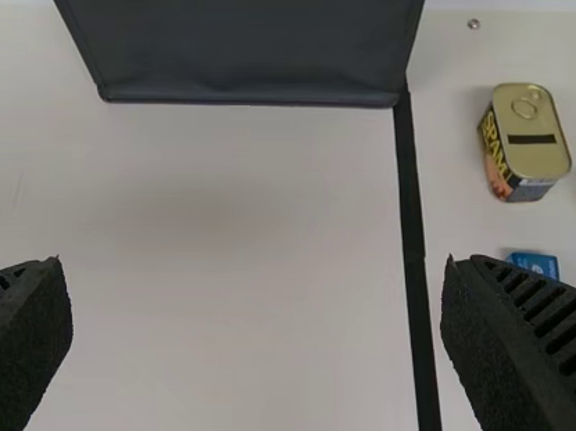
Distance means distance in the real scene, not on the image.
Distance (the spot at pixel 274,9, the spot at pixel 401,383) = 0.315 m
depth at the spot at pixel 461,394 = 0.415 m
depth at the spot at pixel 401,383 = 0.419 m
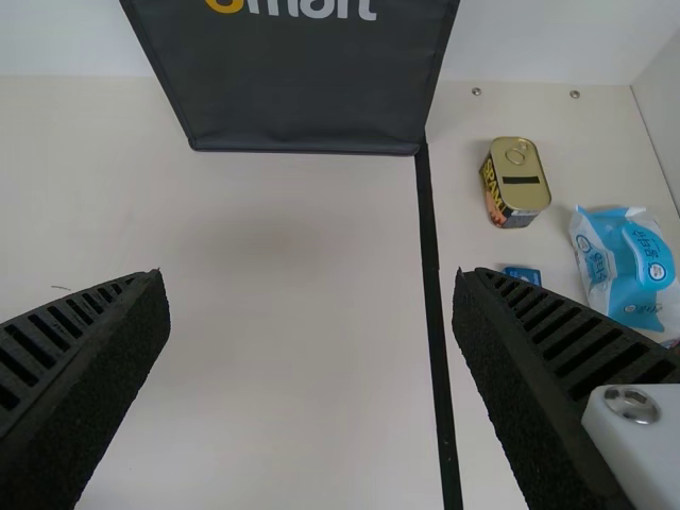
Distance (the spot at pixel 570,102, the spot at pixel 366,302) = 0.416 m
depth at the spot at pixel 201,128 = 0.503 m
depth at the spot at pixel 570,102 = 0.580 m
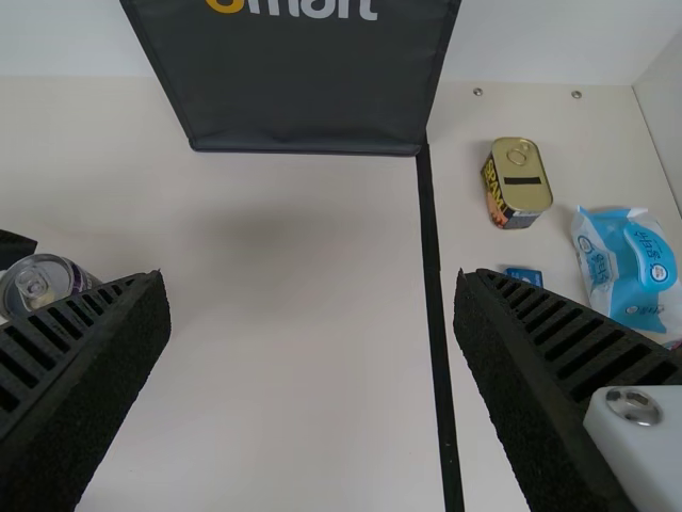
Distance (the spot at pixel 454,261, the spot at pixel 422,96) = 0.186 m
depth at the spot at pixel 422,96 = 0.456 m
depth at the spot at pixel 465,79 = 0.593 m
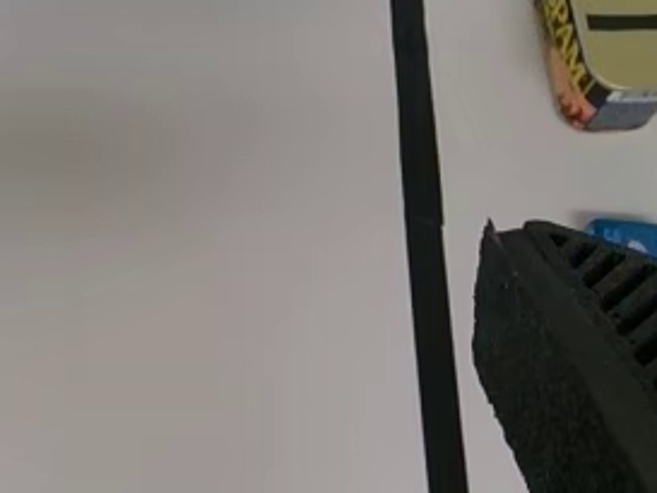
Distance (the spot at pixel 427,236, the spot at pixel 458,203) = 0.025 m
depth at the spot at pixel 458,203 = 0.486 m
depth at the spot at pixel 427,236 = 0.477 m
